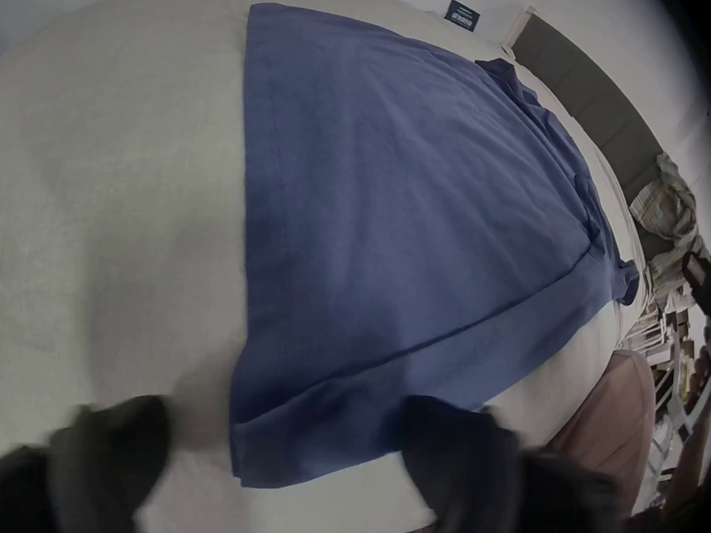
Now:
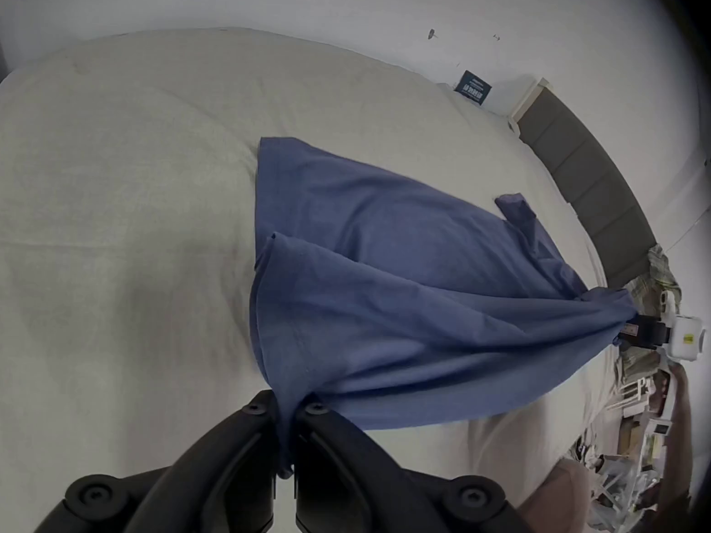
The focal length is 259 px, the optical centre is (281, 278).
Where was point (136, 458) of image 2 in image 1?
[114, 238]
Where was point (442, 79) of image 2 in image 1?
[429, 8]
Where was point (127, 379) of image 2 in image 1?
[122, 158]
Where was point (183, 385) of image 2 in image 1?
[183, 150]
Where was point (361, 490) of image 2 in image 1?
on the gripper
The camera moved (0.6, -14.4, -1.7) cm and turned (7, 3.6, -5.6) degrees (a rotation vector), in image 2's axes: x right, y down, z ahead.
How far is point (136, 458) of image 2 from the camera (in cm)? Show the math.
Match in image 1: (114, 238)
Lens distortion: too large to triangulate
Estimated depth ≈ 13.5 cm
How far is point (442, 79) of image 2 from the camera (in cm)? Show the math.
Match in image 1: (429, 8)
Lens distortion: too large to triangulate
Estimated depth ≈ 69.0 cm
